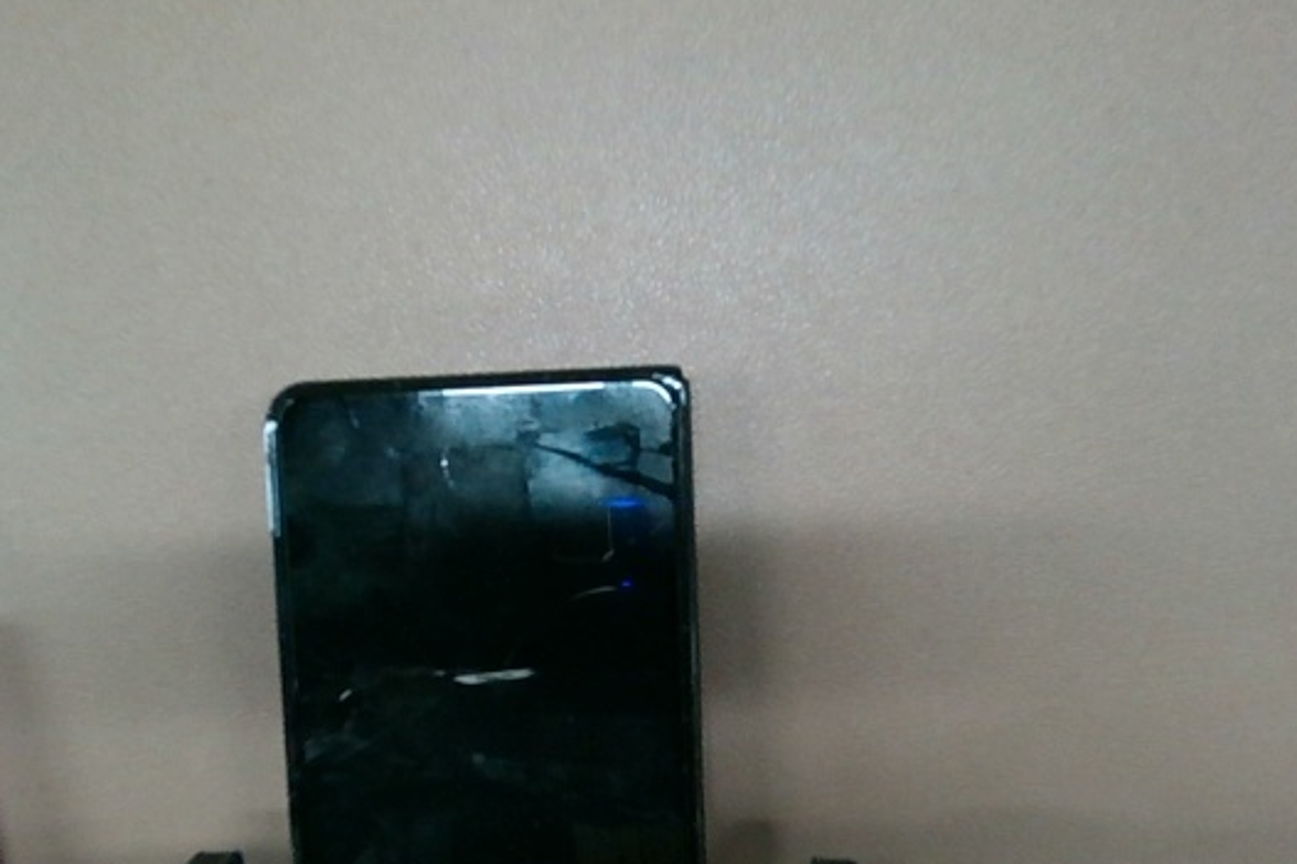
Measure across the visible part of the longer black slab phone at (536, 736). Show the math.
True size ~ 6.8 cm
Endpoints: (288, 745), (697, 731)
Size in pixels = sqrt((697 - 288)**2 + (745 - 731)**2) = 409 px
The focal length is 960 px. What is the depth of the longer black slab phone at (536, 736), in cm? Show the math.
Distance from the camera = focal length * true size / size in pixels = 960 * 6.8 / 409 = 16.0 cm
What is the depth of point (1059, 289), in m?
0.160
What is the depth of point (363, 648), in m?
0.156
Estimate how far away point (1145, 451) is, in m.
0.162
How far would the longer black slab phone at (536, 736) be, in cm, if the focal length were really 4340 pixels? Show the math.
Distance from the camera = focal length * true size / size in pixels = 4340 * 6.8 / 409 = 72.2 cm
